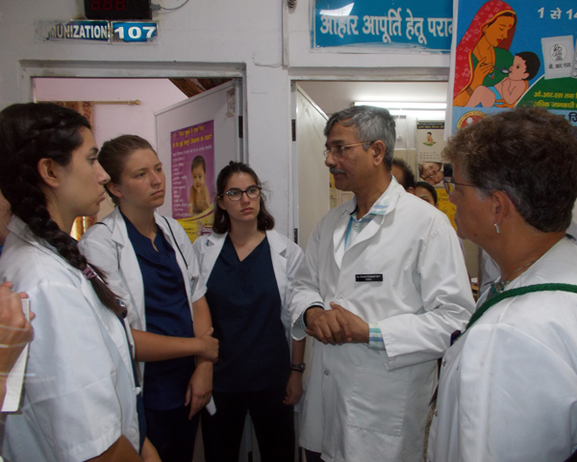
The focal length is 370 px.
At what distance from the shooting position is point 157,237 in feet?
5.22

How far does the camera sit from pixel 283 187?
210cm

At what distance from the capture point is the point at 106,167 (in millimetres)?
1523

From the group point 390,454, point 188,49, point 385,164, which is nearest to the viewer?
point 390,454

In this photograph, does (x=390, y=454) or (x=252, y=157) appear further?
(x=252, y=157)

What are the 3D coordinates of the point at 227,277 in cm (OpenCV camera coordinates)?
(-29, 22, 172)

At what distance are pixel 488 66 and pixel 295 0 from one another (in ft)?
3.78

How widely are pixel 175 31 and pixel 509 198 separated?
1.93 meters

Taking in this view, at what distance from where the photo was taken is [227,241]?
1.83 m

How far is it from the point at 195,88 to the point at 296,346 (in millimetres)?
1928

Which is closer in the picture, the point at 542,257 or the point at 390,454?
the point at 542,257

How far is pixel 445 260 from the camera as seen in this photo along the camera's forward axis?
130 centimetres

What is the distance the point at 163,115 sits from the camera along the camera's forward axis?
111 inches

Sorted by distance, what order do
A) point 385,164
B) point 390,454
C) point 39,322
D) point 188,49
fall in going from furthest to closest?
point 188,49 > point 385,164 > point 390,454 > point 39,322

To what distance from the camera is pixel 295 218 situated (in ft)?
7.16

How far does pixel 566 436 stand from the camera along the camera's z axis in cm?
66

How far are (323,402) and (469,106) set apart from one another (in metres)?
1.81

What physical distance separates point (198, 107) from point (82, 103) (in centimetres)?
272

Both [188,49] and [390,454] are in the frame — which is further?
[188,49]

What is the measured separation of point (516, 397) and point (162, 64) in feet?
7.09

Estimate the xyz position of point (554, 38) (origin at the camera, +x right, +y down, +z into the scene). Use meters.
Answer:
(1.50, -1.08, 2.07)

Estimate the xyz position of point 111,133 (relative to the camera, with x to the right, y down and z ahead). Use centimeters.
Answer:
(-212, -117, 439)

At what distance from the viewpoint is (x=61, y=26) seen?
1963 mm
